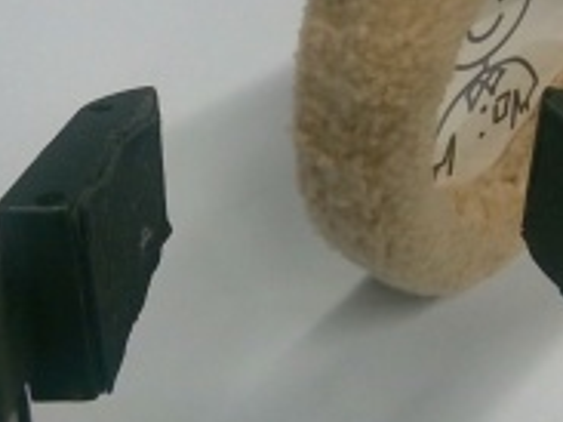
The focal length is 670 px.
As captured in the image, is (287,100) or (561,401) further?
(287,100)

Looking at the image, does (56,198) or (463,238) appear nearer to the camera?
(56,198)

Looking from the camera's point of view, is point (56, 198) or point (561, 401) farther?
point (561, 401)

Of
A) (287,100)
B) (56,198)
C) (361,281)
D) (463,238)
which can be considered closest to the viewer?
(56,198)

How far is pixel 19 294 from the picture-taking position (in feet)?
0.25

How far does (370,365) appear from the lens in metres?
0.18

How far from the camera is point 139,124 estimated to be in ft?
0.31

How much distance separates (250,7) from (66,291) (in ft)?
0.68

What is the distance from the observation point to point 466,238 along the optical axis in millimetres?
172

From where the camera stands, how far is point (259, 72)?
0.24m

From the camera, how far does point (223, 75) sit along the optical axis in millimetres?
241

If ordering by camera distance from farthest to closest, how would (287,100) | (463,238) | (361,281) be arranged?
1. (287,100)
2. (361,281)
3. (463,238)

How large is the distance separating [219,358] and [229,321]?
0.01 meters

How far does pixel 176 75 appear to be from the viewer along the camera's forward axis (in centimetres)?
23.9

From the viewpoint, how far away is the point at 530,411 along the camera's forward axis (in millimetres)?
180

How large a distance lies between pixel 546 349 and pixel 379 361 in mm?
49

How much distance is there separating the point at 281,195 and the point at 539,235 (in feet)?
0.39

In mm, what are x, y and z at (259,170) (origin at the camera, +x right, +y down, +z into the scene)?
(-7, -13, 218)

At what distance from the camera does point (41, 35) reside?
0.804 feet

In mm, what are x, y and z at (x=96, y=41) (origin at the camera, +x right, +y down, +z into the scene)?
(-68, -63, 245)

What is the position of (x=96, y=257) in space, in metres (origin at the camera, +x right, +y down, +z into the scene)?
(-0.021, 0.005, 0.079)

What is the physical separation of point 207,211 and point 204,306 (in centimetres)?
3.2
